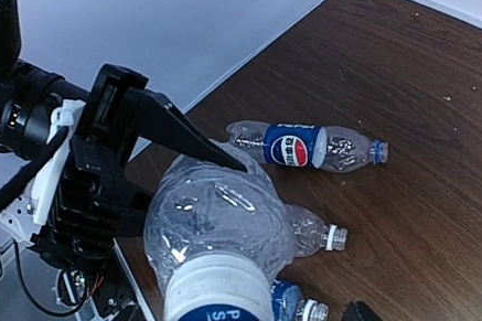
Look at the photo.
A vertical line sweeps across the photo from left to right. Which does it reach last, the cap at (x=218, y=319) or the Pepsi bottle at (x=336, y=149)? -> the Pepsi bottle
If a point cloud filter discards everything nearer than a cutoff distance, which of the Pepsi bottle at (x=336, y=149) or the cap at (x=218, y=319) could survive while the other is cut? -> the Pepsi bottle
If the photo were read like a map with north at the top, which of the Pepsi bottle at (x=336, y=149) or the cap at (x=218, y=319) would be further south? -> the cap
